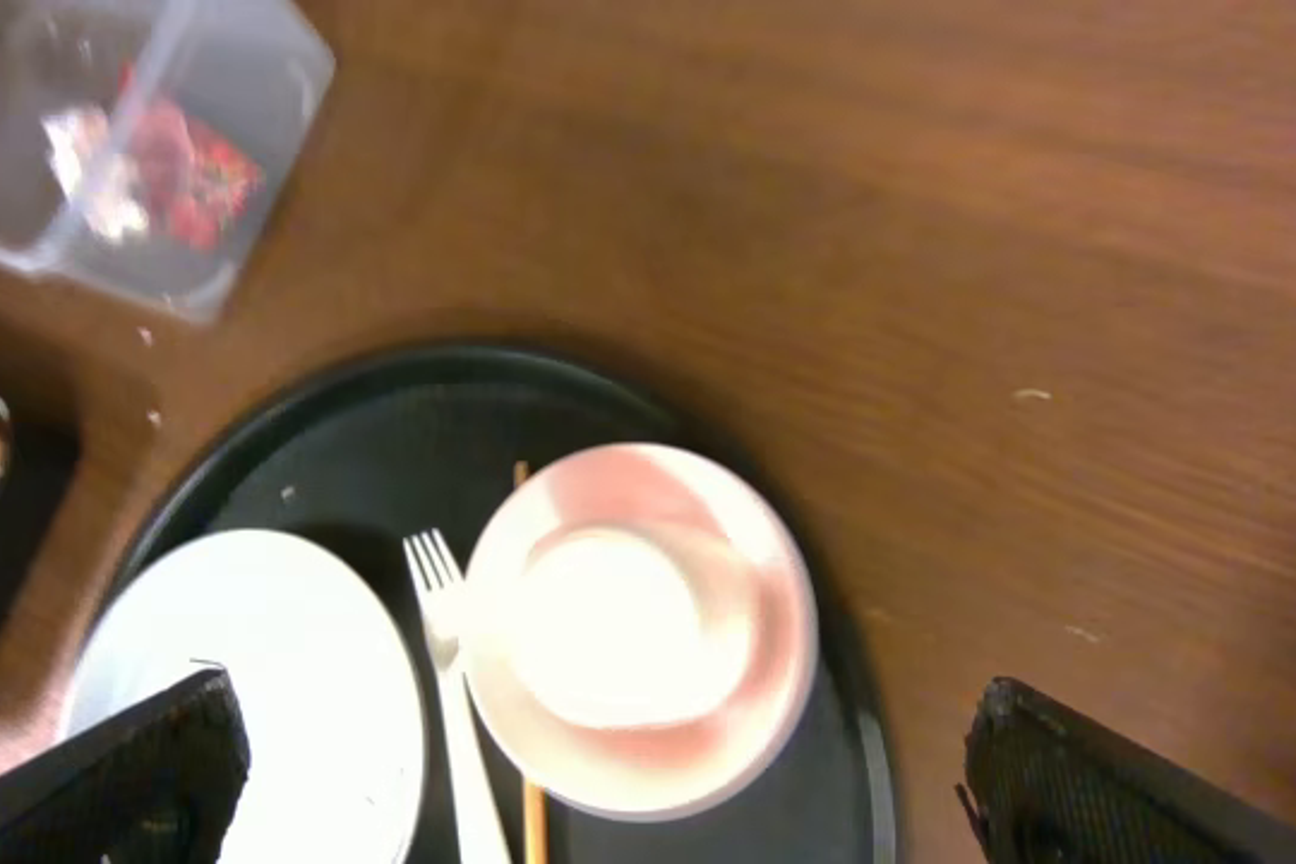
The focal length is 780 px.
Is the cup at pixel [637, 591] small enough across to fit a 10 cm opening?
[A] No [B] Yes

B

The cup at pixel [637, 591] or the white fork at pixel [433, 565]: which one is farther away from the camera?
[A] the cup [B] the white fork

B

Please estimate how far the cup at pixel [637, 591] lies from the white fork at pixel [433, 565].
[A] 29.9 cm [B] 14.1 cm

B

